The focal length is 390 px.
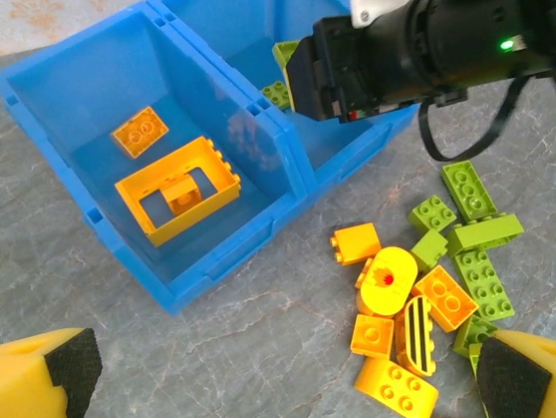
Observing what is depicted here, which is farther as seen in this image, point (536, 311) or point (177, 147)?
point (177, 147)

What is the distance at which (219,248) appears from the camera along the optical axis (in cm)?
32.3

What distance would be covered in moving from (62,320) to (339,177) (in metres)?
0.283

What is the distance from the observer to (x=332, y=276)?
1.214 feet

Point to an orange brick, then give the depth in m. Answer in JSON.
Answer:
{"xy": [138, 130], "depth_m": 0.408}

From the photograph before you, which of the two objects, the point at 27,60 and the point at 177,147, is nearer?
the point at 27,60

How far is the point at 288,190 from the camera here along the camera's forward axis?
1.128 ft

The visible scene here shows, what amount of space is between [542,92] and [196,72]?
41.8 cm

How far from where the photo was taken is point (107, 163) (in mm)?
416

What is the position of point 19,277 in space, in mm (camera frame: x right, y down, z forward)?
(-241, 64, 367)

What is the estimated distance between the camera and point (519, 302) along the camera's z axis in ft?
1.182

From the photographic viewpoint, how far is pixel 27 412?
70 mm

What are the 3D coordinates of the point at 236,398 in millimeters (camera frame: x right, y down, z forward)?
(-34, 156, 325)

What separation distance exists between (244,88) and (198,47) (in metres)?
0.064

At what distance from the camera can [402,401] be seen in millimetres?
306

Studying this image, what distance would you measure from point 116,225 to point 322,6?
0.299 meters

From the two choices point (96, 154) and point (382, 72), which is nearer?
point (382, 72)

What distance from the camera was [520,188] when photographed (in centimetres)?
41.3
